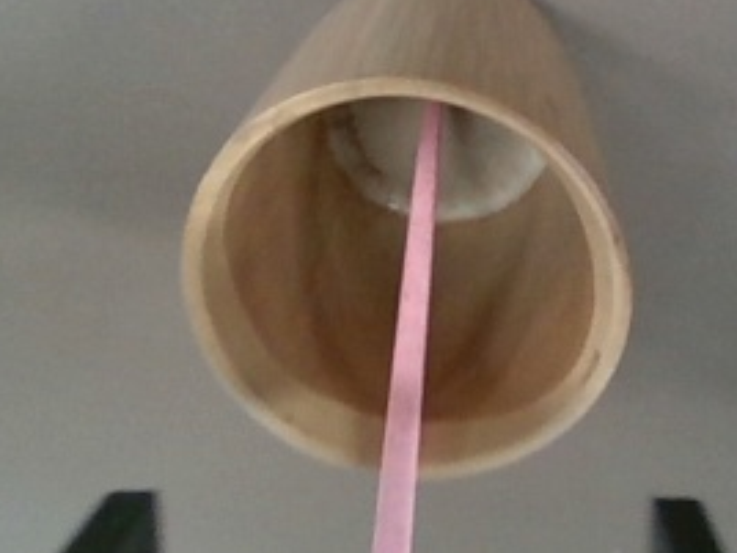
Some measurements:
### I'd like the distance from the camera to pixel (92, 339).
The camera depth at pixel (92, 339) is 0.354 metres.

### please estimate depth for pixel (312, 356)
From where the picture was taken, pixel (312, 356) is about 0.223 metres away.

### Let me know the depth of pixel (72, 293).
Along the camera's viewing axis, pixel (72, 293) is 0.347 metres out.

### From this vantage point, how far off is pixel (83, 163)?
The camera sees pixel (83, 163) at a depth of 0.327 metres.

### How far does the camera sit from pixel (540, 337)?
The distance between the lens and pixel (540, 337) is 0.230 metres.

